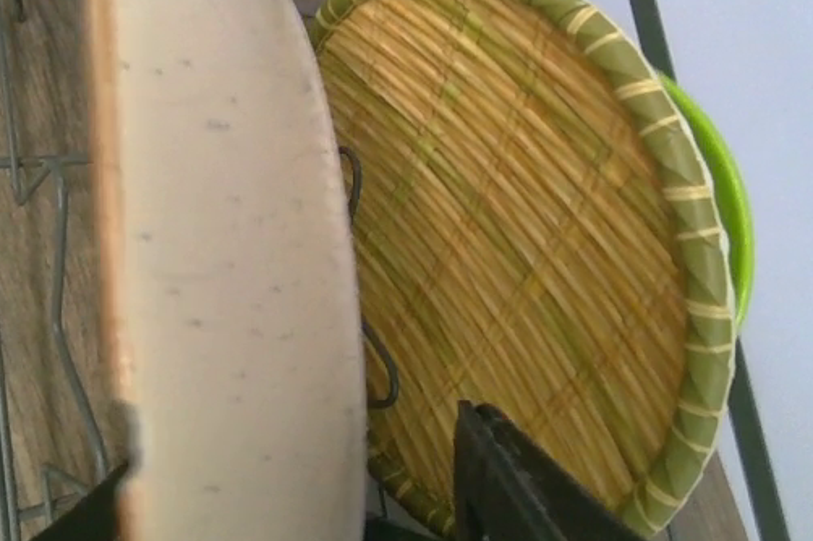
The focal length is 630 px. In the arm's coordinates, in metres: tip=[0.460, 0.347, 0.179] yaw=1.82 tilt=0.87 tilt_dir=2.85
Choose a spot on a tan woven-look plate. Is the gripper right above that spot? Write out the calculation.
Tan woven-look plate: at (512, 214)
Going straight down, the gripper lands at: (109, 411)
Error right in the picture ≈ 0.069 m
Error up in the picture ≈ 0.052 m
Picture right, in the arm's axes = (cos(yaw), sin(yaw)) = (cos(1.82), sin(1.82)) = (-0.247, 0.969)
Picture up, in the arm's axes = (-sin(yaw), cos(yaw)) = (-0.969, -0.247)
Move = error right × picture right + error up × picture up = 0.069 × (-0.247, 0.969) + 0.052 × (-0.969, -0.247) = (-0.067, 0.054) m
Goal = tip + move = (0.460, 0.347) + (-0.067, 0.054) = (0.393, 0.401) m
Distance to move = √((-0.067)² + 0.054²) = 0.086 m
Lined up (within 0.02 m)? 0.086 ≥ 0.02, so no
